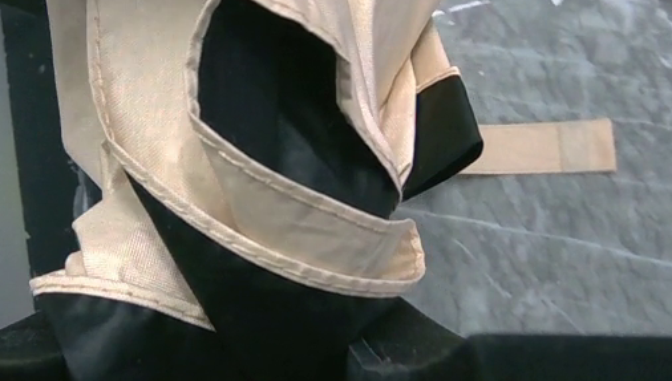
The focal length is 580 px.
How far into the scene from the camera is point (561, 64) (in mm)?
352

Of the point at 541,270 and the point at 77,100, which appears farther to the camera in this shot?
the point at 541,270

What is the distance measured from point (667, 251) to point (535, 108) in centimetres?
10.5

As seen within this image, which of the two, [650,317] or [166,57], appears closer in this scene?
[166,57]

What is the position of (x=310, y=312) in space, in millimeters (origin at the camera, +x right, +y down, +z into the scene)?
(-4, 17, 84)

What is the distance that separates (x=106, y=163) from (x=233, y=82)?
2.3cm

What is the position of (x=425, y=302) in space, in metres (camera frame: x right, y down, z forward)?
(0.052, 0.067, 0.359)

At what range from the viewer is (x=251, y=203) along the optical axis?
0.078 metres

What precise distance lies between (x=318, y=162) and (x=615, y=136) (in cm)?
30.7

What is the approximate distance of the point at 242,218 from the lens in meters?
0.077

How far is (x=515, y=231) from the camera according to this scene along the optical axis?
0.353m

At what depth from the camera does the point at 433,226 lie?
360 millimetres

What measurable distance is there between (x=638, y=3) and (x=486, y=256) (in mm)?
170

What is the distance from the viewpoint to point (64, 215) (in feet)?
1.295

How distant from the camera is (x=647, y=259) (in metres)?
0.342

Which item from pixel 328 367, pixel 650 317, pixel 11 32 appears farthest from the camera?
pixel 11 32

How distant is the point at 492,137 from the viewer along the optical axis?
0.356 metres

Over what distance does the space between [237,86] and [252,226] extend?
0.021 meters

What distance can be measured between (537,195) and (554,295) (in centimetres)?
5.8

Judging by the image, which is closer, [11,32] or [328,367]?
[328,367]

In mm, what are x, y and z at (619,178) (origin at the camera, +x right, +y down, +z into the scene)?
(159, -7, 346)

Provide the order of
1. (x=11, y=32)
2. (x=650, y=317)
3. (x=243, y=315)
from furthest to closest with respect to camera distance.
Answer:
1. (x=11, y=32)
2. (x=650, y=317)
3. (x=243, y=315)

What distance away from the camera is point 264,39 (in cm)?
8.8
